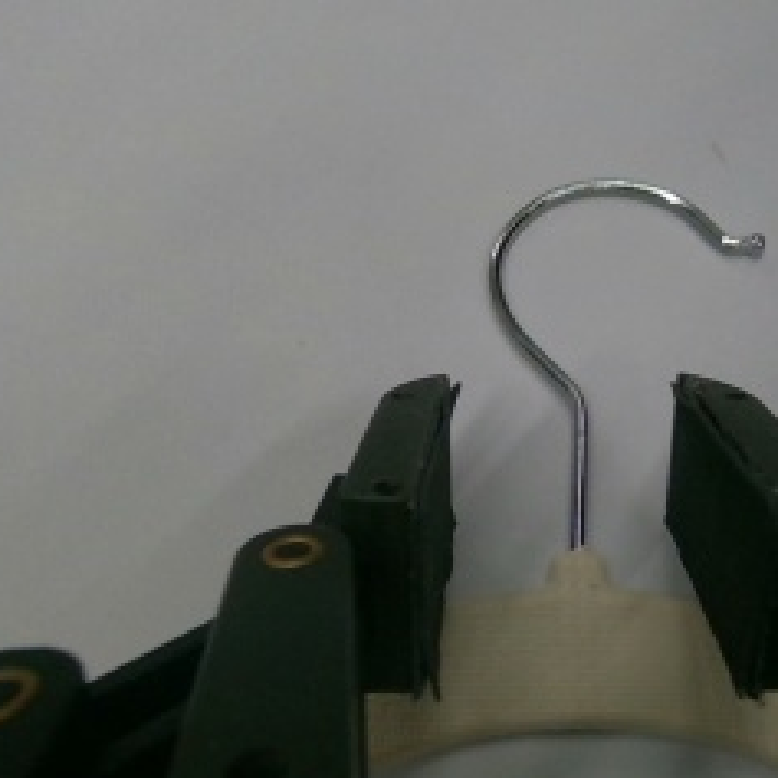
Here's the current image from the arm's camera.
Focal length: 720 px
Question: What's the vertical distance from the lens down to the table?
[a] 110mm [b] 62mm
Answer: a

